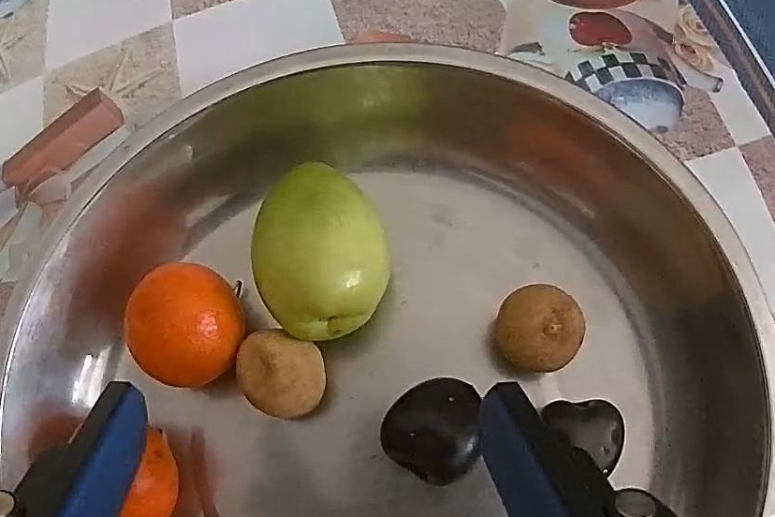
### To widen the gap between the green fruit at [319, 251] and the small brown fruit at [537, 327] by nudging only the small brown fruit at [537, 327], which side of the small brown fruit at [537, 327] do you touch, right or left, in the camera's view?
Left.

### Would the small brown fruit at [537, 327] get closer to the centre if the camera's view shifted left?
No.

